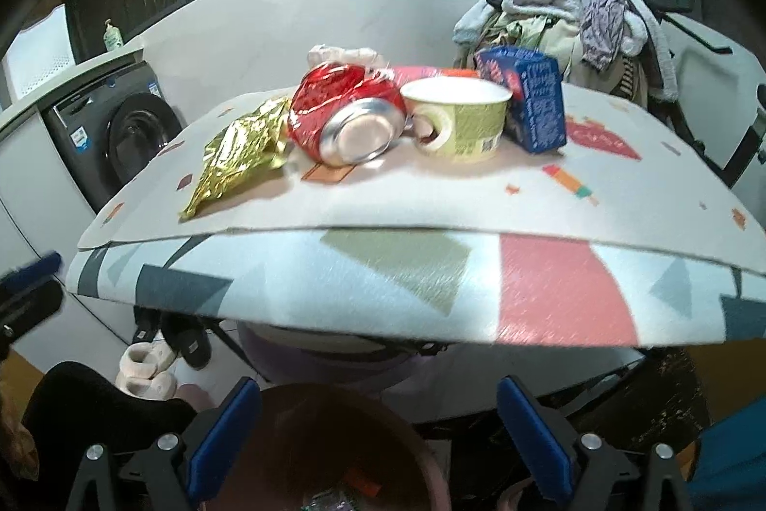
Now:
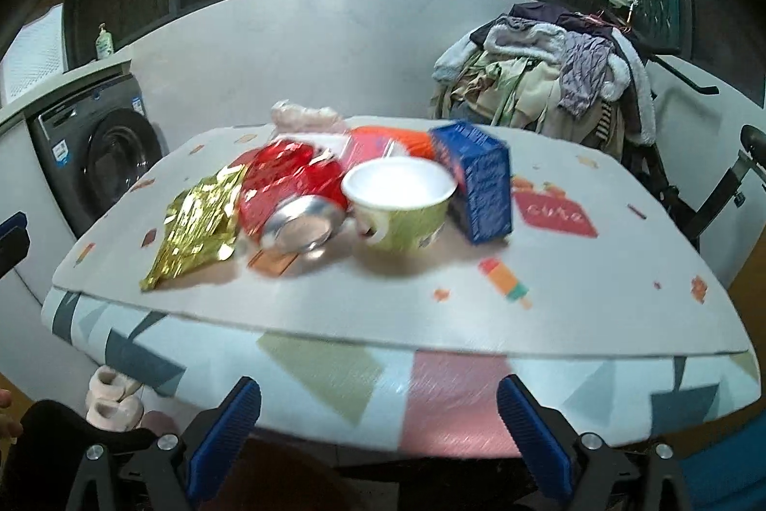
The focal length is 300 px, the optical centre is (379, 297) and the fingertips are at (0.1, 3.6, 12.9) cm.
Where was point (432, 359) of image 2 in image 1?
[519, 242]
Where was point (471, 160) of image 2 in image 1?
[525, 66]
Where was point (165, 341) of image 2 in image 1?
[209, 259]
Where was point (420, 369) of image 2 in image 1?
[508, 251]
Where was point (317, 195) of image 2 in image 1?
[377, 98]
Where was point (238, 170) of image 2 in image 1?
[282, 101]
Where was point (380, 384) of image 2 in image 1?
[470, 266]
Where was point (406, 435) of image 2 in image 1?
[504, 322]
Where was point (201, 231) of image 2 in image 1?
[248, 153]
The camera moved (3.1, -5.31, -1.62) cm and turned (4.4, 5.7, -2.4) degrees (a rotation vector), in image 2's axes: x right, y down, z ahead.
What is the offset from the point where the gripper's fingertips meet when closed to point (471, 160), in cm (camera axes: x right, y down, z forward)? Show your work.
In image 1: (525, 66)
Lens distortion: too large to triangulate
Depth by eye: about 18.4 cm
Right of the camera: about 6.3 cm
Down from the camera: about -9.4 cm
Offset = (right, down, depth) - fingertips = (6.3, -9.4, 18.4) - (0.1, 3.6, 12.9) = (6.2, -13.0, 5.5) cm
Would closing now pinch that exact spot? no
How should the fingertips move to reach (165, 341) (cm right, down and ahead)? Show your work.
In image 1: (209, 259)
Lens distortion: too large to triangulate
Depth by eye: about 19.1 cm
Right of the camera: about -16.9 cm
Down from the camera: about 3.5 cm
Offset = (right, down, depth) - fingertips = (-16.9, 3.5, 19.1) - (0.1, 3.6, 12.9) = (-17.0, -0.1, 6.2) cm
Would closing now pinch that exact spot? no
